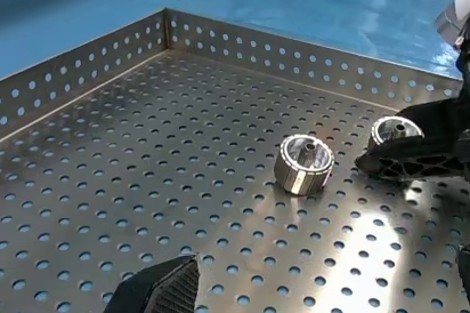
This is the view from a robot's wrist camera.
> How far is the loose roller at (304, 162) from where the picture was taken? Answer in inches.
It's 11.6 in away.
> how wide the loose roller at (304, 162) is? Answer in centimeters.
3.4 cm wide.
